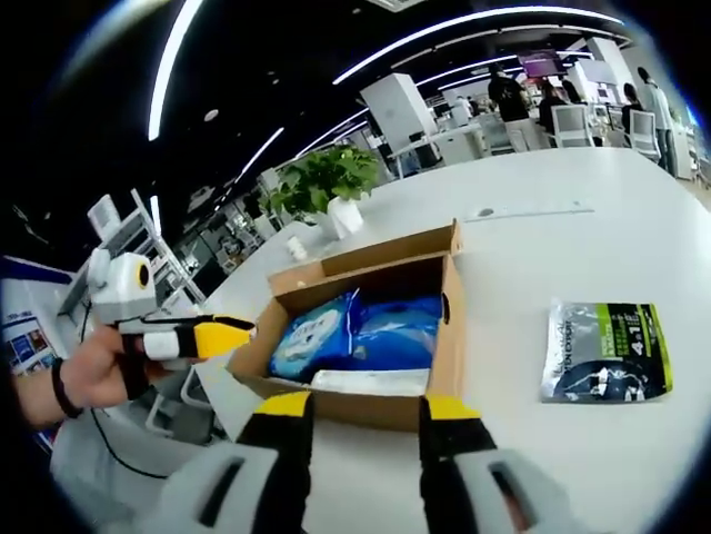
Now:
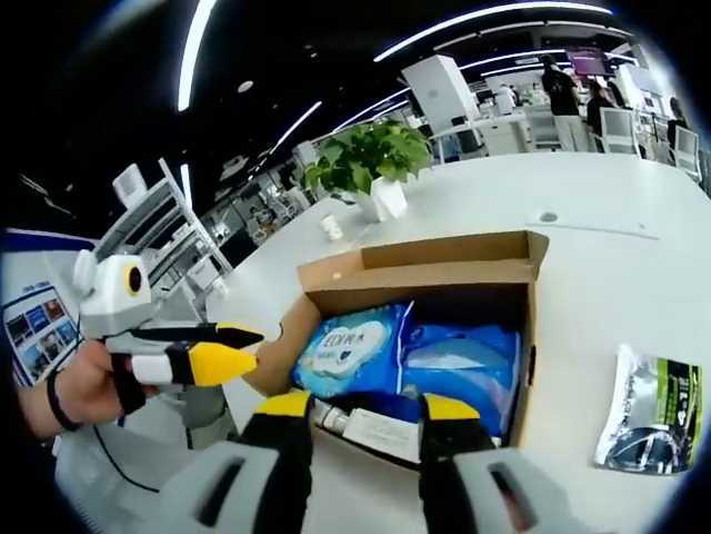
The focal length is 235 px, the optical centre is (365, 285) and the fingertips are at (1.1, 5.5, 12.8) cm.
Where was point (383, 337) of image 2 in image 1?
[338, 318]
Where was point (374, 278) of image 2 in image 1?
[330, 279]
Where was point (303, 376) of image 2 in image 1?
[278, 364]
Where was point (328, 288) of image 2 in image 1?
[292, 290]
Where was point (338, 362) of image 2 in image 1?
[304, 344]
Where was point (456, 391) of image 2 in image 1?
[397, 346]
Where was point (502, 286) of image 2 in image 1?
[424, 262]
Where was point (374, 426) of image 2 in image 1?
[333, 379]
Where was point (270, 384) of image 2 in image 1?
[252, 377]
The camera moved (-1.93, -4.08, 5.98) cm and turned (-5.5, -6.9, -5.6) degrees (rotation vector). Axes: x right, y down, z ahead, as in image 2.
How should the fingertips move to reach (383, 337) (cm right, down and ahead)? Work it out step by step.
In image 1: (338, 318)
Lens distortion: small
Without the rotation = (338, 318) rotated by (5.5, 6.9, 5.6) degrees = (365, 294)
Shift in y = 294 − 337 = -43 px
Pixels from centre = 294 − 285 = 9 px
Depth = (focal length × move down − pixels from centre × move ahead) ÷ shift = (235 × (-4.08) − 9 × 5.98) ÷ (-43) = (-958.8 − 53.82) ÷ (-43) = -1012.62 ÷ (-43) = 23.5 cm
Right of the camera = (x − centre x) × depth ÷ focal length = (383 − 365) × 23.5 ÷ 235 = 1.8 cm
Down from the camera = (y − centre y) × depth ÷ focal length = (337 − 285) × 23.5 ÷ 235 = 5.2 cm
From the fingertips = (right, down, depth) − fingertips = (1.8, 5.2, 23.5) − (1.1, 5.5, 12.8) = (0.7, -0.3, 10.7) cm
Between the fingers? no
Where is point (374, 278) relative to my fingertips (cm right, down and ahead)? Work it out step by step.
In image 1: (330, 279)
Lens distortion: small
Without the rotation = (330, 279) rotated by (5.5, 6.9, 5.6) degrees = (360, 254)
Shift in y = 254 − 278 = -24 px
Pixels from centre = 254 − 285 = -31 px
Depth = (focal length × move down − pixels from centre × move ahead) ÷ shift = (235 × (-4.08) − (-31) × 5.98) ÷ (-24) = (-958.8 − (-185.38)) ÷ (-24) = -773.42 ÷ (-24) = 32.2 cm
Right of the camera = (x − centre x) × depth ÷ focal length = (374 − 365) × 32.2 ÷ 235 = 1.2 cm
Down from the camera = (y − centre y) × depth ÷ focal length = (278 − 285) × 32.2 ÷ 235 = -1.0 cm
From the fingertips = (right, down, depth) − fingertips = (1.2, -1.0, 32.2) − (1.1, 5.5, 12.8) = (0.1, -6.5, 19.4) cm
Between the fingers? no
